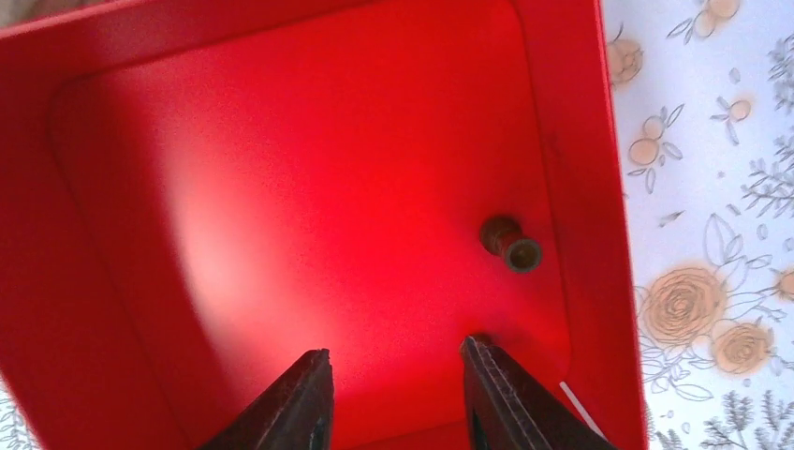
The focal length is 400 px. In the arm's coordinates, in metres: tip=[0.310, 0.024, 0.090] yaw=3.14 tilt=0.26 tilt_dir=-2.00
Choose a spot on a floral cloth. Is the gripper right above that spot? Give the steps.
Floral cloth: at (698, 53)
Spot straight below the gripper: (389, 271)
Error right in the picture ≈ 0.126 m
Error up in the picture ≈ 0.086 m
Picture right, in the arm's axes = (cos(yaw), sin(yaw)) = (cos(3.14), sin(3.14)) = (-1.000, 0.002)
Picture up, in the arm's axes = (-sin(yaw), cos(yaw)) = (-0.002, -1.000)
Move = error right × picture right + error up × picture up = 0.126 × (-1.000, 0.002) + 0.086 × (-0.002, -1.000) = (-0.126, -0.086) m
Target = tip + move = (0.310, 0.024) + (-0.126, -0.086) = (0.184, -0.062) m
Length of the move = √((-0.126)² + (-0.086)²) = 0.153 m
Lined up (within 0.02 m)? 0.153 ≥ 0.02, so no
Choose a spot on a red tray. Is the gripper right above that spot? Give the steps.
Red tray: at (266, 152)
Spot straight below the gripper: (389, 271)
Error right in the picture ≈ -0.046 m
Error up in the picture ≈ 0.051 m
Picture right, in the arm's axes = (cos(yaw), sin(yaw)) = (cos(3.14), sin(3.14)) = (-1.000, 0.002)
Picture up, in the arm's axes = (-sin(yaw), cos(yaw)) = (-0.002, -1.000)
Move = error right × picture right + error up × picture up = -0.046 × (-1.000, 0.002) + 0.051 × (-0.002, -1.000) = (0.046, -0.051) m
Target = tip + move = (0.310, 0.024) + (0.046, -0.051) = (0.356, -0.027) m
Length of the move = √(0.046² + (-0.051)²) = 0.069 m
Lined up (within 0.02 m)? 0.069 ≥ 0.02, so no
